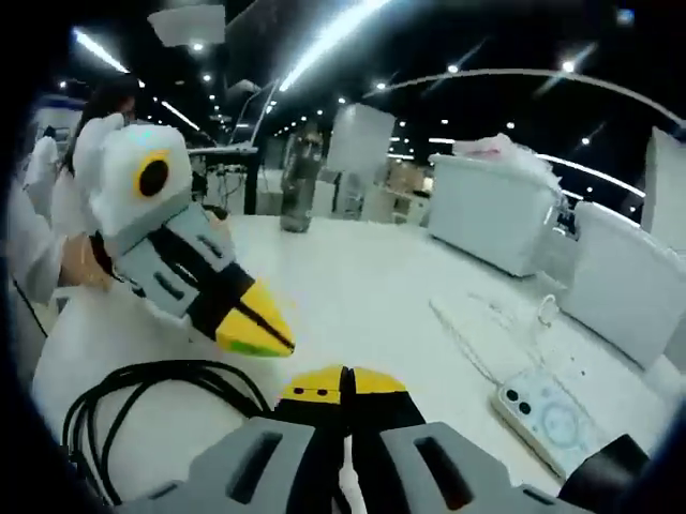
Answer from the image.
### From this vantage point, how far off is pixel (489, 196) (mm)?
516

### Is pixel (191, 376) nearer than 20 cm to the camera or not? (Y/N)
Y

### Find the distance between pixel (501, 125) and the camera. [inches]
128.6

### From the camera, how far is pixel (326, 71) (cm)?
318.7

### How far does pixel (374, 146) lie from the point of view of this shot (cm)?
456.6

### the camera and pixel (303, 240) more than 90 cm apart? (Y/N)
N

